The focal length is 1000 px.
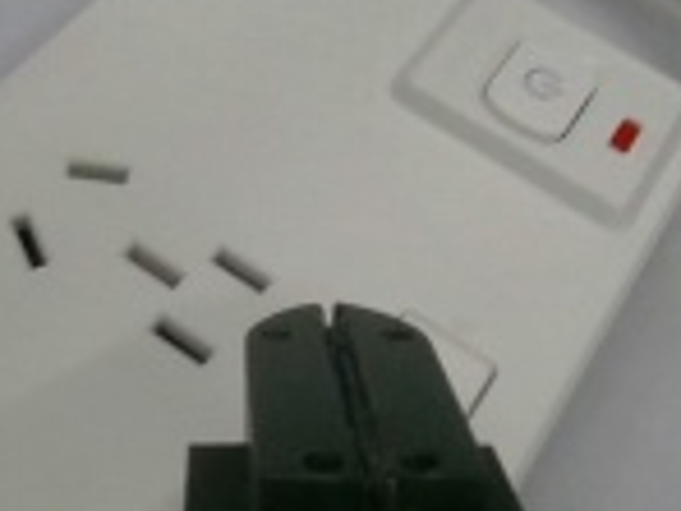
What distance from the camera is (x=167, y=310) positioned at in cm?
12.1

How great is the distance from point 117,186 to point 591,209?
0.212 ft

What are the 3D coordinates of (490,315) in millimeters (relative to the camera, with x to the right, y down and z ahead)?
(19, 8, 131)

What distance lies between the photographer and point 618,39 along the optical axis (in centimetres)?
19.9

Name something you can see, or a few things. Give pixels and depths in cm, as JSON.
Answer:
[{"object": "switch", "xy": [554, 98], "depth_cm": 15.0}]

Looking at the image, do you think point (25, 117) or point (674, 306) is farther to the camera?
point (674, 306)

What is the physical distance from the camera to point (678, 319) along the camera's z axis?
16.7 cm

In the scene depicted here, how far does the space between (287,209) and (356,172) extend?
0.012 m

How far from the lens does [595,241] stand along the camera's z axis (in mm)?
141

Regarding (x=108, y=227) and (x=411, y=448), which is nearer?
(x=411, y=448)

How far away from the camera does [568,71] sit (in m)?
0.153

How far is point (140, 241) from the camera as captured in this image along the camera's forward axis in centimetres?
12.5

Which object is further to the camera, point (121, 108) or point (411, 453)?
point (121, 108)

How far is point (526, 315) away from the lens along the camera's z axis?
0.434 ft

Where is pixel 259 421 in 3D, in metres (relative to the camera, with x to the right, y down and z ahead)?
(-0.007, 0.014, 0.084)

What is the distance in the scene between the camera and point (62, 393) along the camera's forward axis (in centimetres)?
11.2

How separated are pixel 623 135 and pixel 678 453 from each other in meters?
0.048
